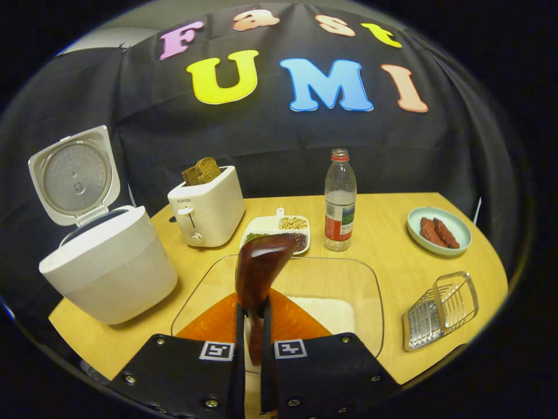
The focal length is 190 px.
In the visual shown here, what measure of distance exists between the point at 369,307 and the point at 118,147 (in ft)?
4.380

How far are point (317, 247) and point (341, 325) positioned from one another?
227 mm

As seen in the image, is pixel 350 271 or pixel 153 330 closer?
pixel 153 330

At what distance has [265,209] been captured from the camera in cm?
63.3

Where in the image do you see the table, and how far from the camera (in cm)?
(389,245), 39.5 cm

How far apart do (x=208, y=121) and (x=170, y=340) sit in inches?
34.37

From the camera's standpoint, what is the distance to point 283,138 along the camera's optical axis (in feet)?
2.407

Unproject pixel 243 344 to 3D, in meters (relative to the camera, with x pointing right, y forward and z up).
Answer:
(-0.014, 0.068, -0.075)

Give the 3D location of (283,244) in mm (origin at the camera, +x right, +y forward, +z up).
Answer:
(2, 88, -18)

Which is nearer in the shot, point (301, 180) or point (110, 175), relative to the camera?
point (110, 175)

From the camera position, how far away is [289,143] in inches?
29.15

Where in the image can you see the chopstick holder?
(440, 309)

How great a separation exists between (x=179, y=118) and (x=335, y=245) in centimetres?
86.8

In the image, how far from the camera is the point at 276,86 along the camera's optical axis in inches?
24.58

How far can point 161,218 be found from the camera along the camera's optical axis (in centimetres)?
65.8

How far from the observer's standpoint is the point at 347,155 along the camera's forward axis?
329mm

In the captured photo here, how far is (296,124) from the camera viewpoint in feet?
2.297

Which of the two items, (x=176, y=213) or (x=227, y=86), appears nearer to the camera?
(x=176, y=213)

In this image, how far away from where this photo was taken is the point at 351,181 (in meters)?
0.339

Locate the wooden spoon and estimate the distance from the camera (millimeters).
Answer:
[258, 270], 88 millimeters
